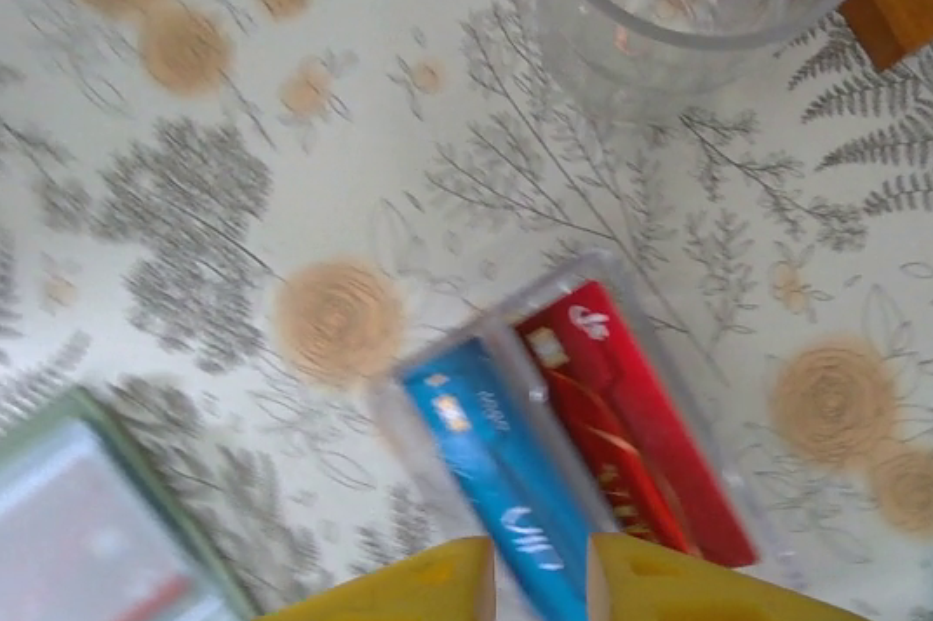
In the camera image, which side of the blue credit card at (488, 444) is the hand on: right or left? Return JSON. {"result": "right"}
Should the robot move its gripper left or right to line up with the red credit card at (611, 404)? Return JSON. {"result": "right"}
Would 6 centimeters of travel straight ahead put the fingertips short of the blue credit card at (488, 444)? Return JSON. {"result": true}
